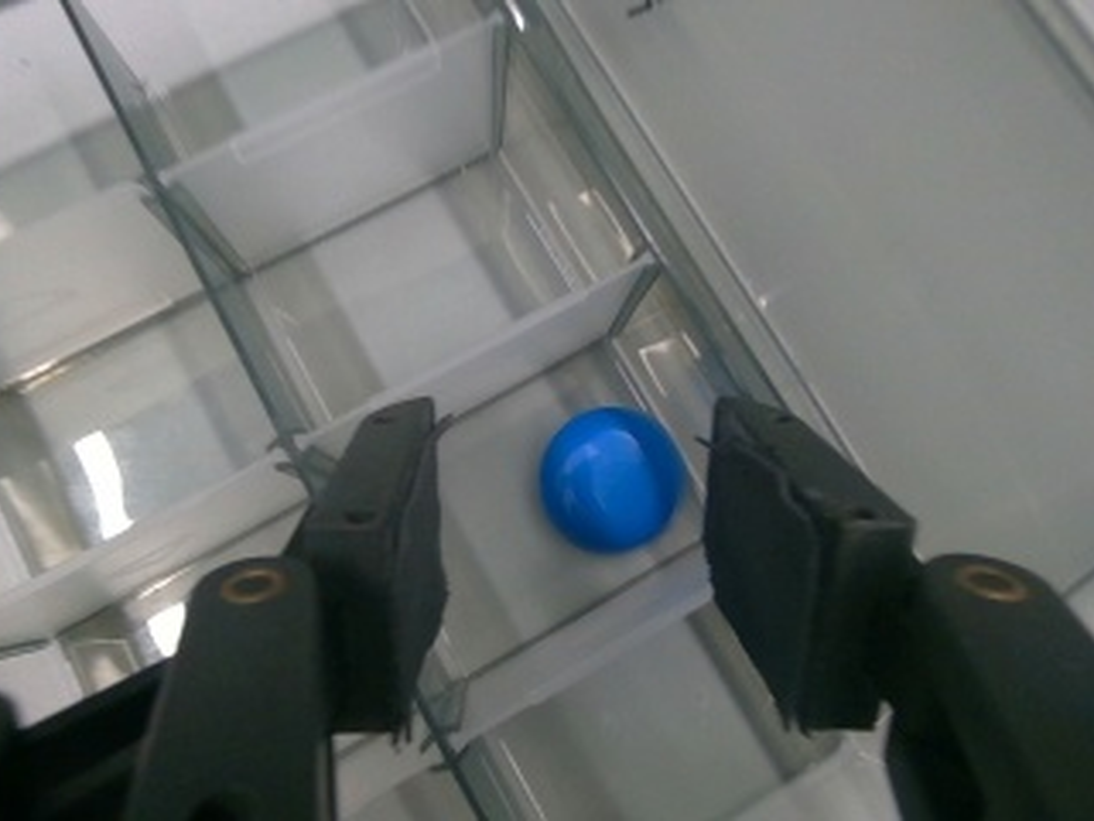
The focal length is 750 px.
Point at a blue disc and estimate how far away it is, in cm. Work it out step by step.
Location: (613, 477)
Endpoints: (611, 408), (611, 552)
Size in pixels = 552 - 408 = 144 px
Physical size ≈ 2.7 cm
Depth = focal length * physical size / size in pixels = 750 * 2.7 / 144 = 14.1 cm
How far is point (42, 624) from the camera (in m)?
0.127
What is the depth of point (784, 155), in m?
0.160
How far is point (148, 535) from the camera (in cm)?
11.0
